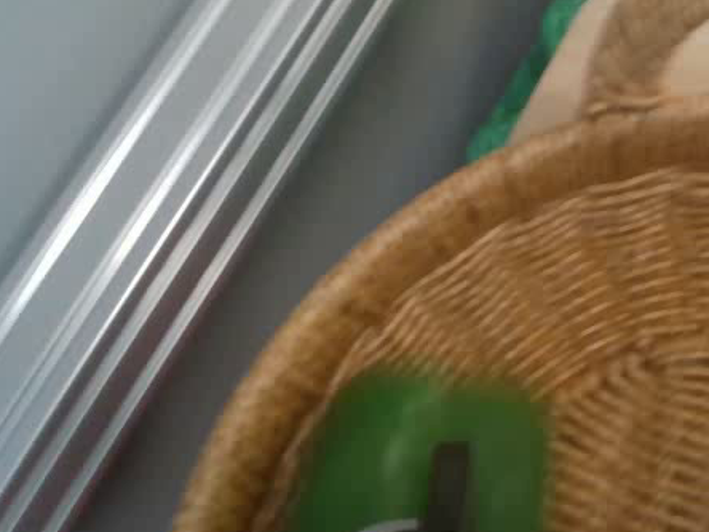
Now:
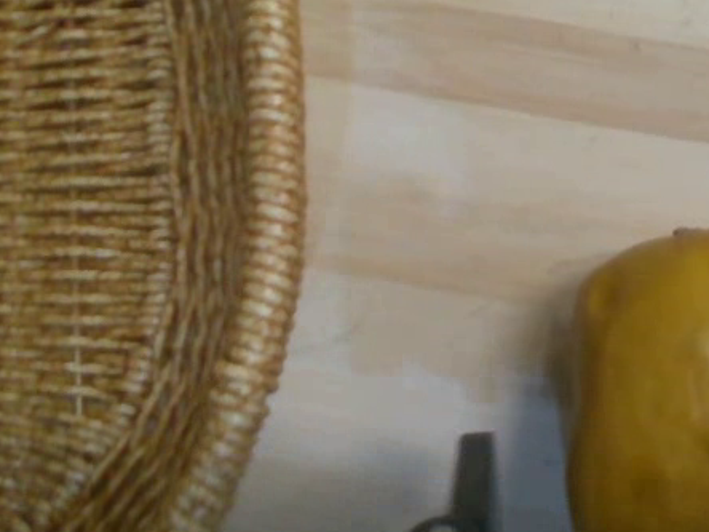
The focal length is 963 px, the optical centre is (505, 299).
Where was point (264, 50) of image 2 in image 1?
out of view
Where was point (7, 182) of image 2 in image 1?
out of view
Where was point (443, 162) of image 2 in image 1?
out of view
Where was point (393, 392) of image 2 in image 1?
out of view
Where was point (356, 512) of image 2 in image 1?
out of view
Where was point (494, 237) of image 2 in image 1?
out of view
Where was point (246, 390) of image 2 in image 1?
out of view
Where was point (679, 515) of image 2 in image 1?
out of view
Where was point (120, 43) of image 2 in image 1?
out of view
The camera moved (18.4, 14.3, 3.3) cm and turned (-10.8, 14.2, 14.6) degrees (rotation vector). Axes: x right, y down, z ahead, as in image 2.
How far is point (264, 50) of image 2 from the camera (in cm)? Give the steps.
Same point in image 1: out of view, so can't triangulate
Estimated depth ≈ 17.2 cm
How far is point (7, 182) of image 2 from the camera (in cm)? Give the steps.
Same point in image 1: out of view, so can't triangulate
Estimated depth ≈ 23.8 cm
